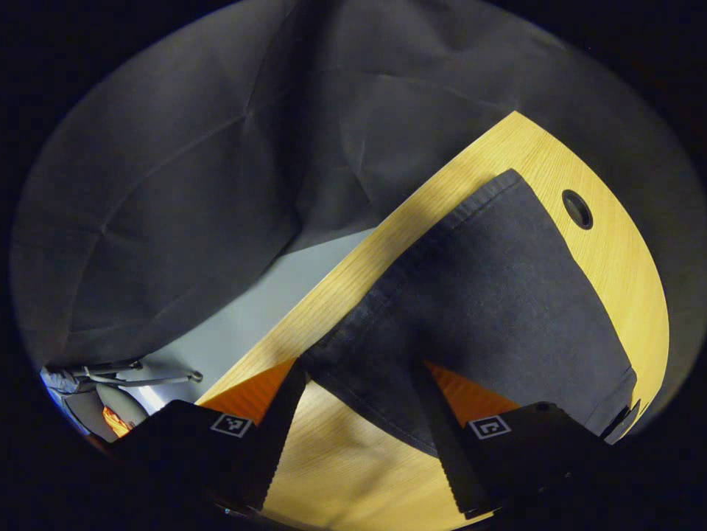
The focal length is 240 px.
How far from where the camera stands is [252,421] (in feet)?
0.200

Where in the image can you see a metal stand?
(147, 380)

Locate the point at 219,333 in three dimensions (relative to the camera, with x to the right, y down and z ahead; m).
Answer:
(-0.517, 0.291, 0.763)

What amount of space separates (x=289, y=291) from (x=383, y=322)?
695 millimetres

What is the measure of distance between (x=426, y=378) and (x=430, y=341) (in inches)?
1.09

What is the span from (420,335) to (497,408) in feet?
0.242

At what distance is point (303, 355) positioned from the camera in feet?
0.460

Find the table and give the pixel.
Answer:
(346, 473)

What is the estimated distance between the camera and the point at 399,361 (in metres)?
0.134

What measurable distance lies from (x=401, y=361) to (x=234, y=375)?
0.121m

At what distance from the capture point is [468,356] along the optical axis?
0.132 meters

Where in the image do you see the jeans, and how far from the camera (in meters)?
(501,294), 0.136 meters

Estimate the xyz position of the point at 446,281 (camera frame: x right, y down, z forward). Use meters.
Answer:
(0.058, 0.011, 0.139)

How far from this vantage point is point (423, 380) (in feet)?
0.386

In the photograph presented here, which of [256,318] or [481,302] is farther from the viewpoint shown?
[256,318]

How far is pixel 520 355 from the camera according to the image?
0.129m

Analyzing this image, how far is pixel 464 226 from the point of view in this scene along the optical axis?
0.460 ft

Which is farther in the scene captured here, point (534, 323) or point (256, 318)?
point (256, 318)

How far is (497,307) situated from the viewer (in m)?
0.135
